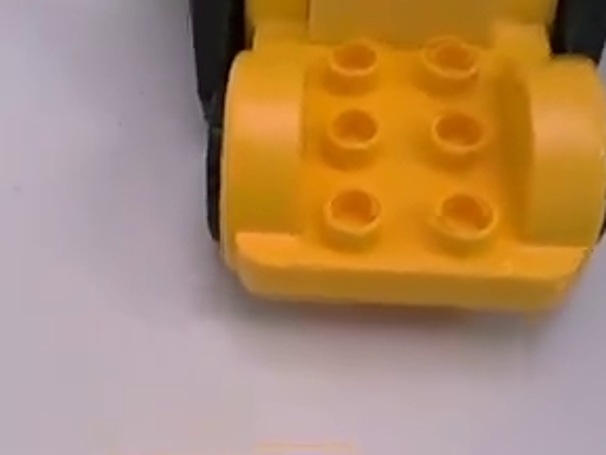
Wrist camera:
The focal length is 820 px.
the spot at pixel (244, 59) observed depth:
134 mm
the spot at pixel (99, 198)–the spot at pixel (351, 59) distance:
54 mm
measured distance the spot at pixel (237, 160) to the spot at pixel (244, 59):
20 mm
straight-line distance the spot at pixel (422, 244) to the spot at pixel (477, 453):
34 mm
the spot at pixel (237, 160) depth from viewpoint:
124 mm
